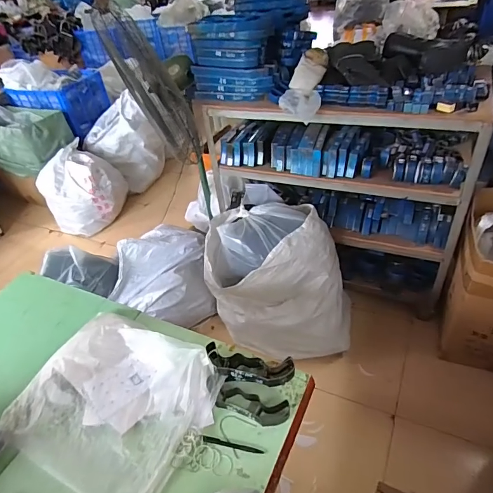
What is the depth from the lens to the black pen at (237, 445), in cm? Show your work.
Opposite edges: (202, 438), (264, 451)
Real span across the line of sight ~ 13.4 cm
Span in pixels = sqrt((264 - 202)**2 + (451 - 438)**2) = 63 px
Focal length ~ 380 px
Distance from the camera = focal length * real span / span in pixels = 380 * 13.4 / 63 = 80.8 cm
